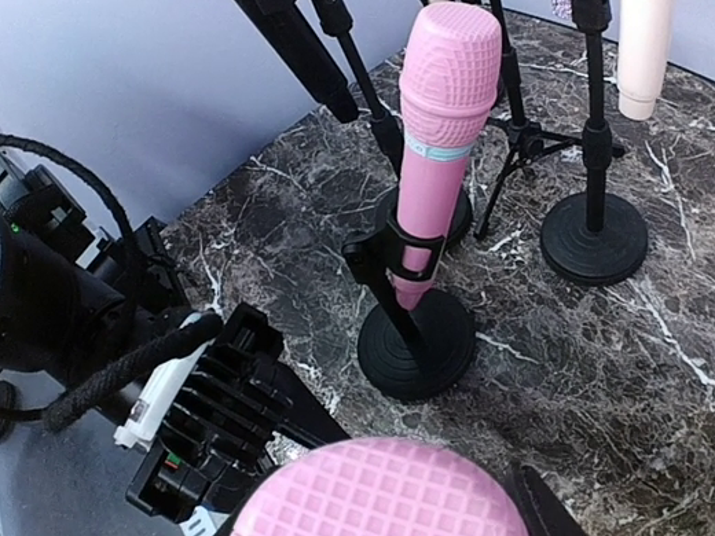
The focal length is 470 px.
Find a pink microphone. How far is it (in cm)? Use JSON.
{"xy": [454, 50], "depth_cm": 17.6}
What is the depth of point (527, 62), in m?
0.649
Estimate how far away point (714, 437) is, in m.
0.299
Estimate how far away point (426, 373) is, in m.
0.400
